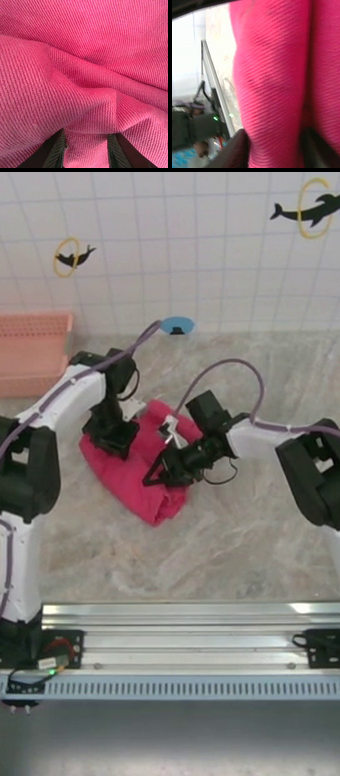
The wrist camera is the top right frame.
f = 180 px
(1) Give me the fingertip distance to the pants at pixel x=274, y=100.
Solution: Approximately 3.2 cm.
